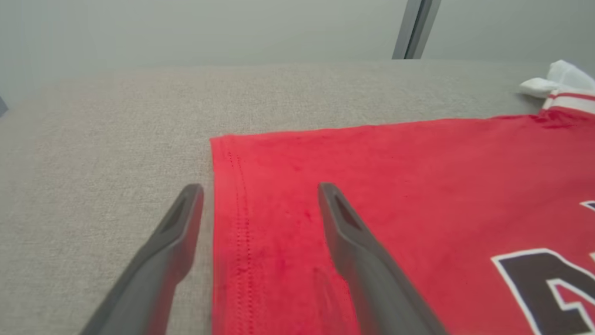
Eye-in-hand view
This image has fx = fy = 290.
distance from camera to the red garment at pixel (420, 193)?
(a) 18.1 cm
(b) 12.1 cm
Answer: (a)
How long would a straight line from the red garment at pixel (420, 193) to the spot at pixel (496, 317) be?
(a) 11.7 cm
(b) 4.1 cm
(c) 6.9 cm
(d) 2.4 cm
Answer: (c)
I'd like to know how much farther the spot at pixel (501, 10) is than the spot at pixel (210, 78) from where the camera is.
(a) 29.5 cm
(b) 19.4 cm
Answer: (a)
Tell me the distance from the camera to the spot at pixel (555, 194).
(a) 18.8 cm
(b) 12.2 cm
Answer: (a)
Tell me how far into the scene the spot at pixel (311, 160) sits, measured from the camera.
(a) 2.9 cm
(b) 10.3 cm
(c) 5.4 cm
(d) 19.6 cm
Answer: (d)
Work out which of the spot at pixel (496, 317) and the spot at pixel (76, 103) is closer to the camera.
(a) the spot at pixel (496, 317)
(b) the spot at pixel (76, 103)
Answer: (a)
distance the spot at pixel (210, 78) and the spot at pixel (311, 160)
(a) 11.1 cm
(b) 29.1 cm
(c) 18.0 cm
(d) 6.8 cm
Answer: (c)
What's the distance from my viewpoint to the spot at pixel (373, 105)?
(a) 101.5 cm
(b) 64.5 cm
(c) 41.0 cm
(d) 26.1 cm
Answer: (d)
